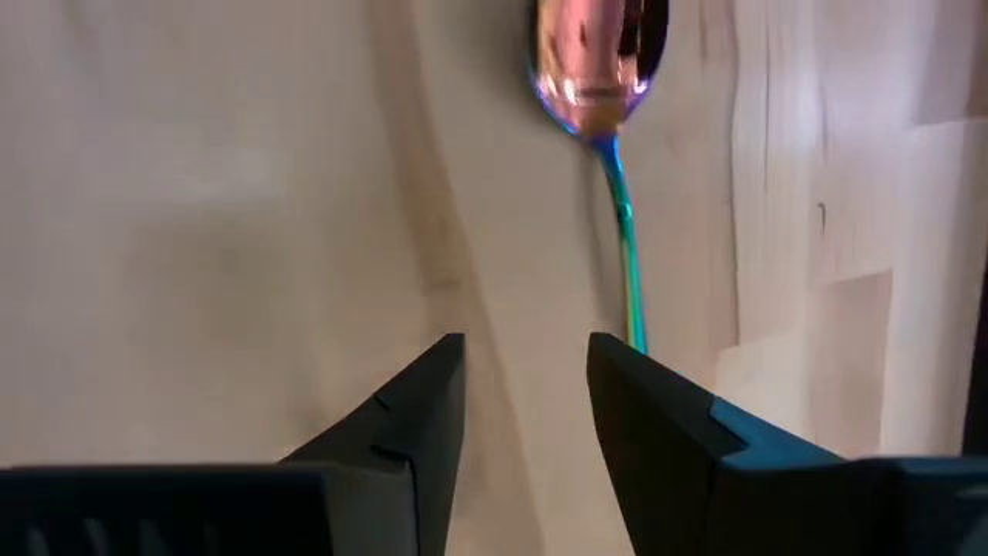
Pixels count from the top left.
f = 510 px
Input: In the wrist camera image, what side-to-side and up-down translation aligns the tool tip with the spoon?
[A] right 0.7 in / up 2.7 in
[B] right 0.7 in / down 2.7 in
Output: A
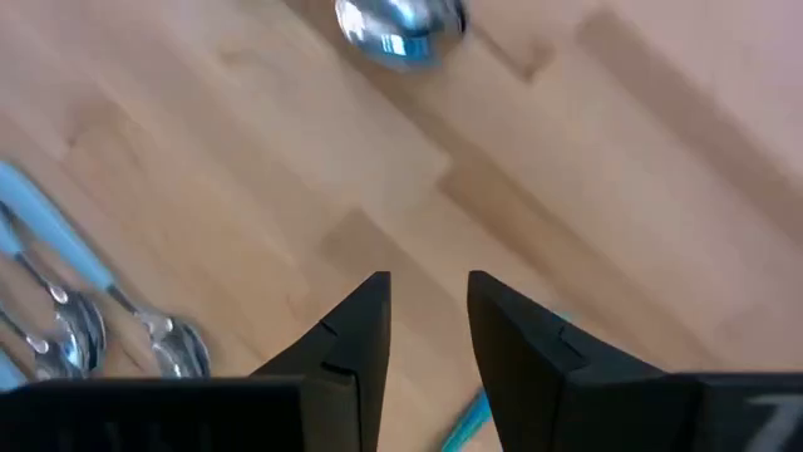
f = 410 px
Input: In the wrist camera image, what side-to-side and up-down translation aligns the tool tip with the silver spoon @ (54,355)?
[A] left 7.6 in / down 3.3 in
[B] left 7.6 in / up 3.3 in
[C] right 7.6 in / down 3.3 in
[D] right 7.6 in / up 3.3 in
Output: A
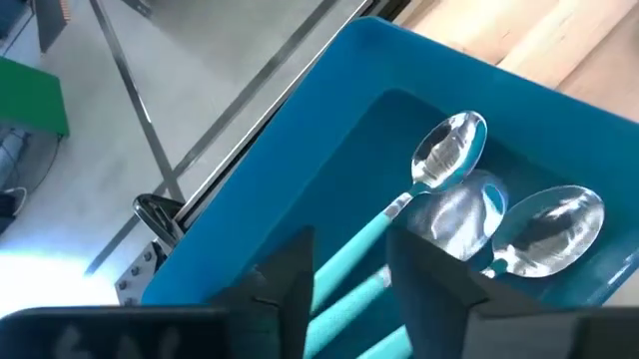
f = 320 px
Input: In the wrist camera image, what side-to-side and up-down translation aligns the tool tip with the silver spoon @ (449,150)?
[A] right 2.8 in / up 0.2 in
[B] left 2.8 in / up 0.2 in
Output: A
